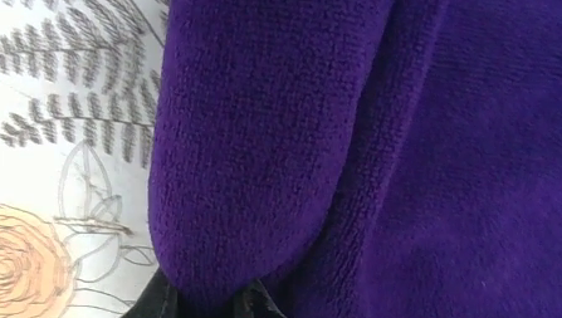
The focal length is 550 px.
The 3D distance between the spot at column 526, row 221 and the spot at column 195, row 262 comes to 0.096 m.
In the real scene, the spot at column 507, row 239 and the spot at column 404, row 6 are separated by 0.073 m, point to point.
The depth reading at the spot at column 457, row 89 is 0.150 m.
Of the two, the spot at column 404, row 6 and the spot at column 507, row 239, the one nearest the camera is the spot at column 404, row 6.
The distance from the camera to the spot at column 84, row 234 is 0.147 m.
